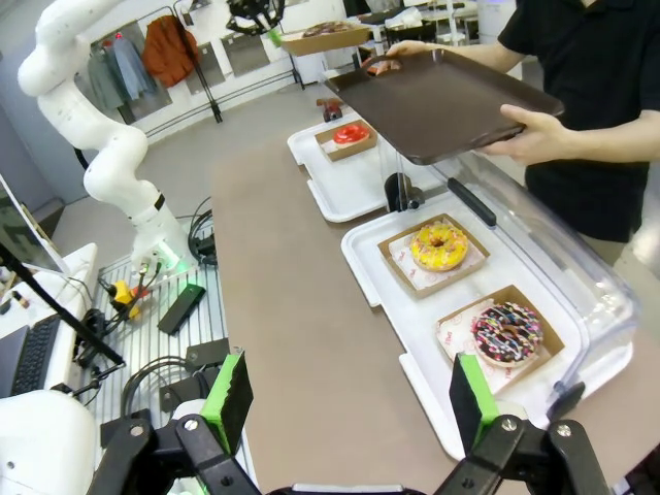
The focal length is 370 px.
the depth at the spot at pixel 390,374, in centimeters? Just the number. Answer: 49
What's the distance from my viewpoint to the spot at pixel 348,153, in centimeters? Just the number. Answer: 90
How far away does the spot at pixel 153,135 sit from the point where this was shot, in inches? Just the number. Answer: 148
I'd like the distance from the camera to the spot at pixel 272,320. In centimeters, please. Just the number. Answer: 61
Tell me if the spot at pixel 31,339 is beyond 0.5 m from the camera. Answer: yes
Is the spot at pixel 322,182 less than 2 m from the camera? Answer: yes
